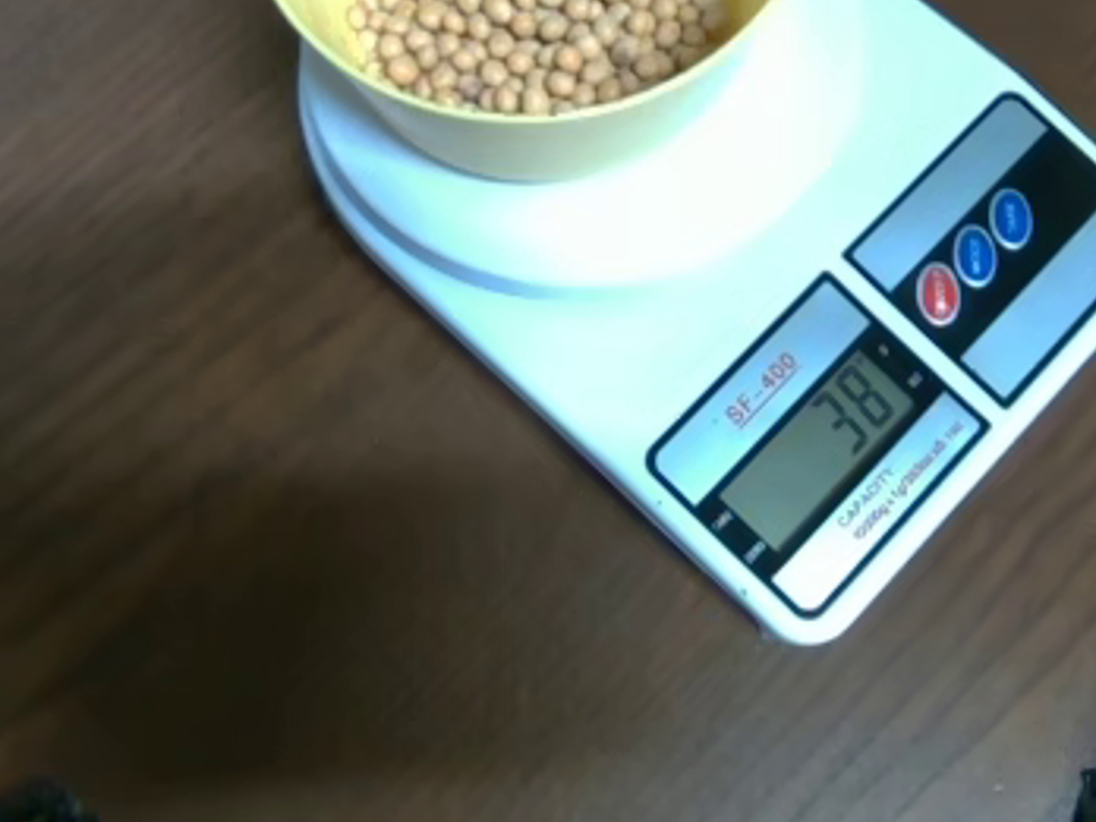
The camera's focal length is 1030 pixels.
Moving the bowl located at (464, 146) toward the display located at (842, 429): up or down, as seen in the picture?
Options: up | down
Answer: down
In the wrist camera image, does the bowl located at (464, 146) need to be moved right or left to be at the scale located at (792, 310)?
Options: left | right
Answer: right
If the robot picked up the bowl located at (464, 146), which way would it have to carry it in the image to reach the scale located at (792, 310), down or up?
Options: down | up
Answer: down
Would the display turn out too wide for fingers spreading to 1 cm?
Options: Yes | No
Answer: Yes
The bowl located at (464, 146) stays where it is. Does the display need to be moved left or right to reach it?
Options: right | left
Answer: left
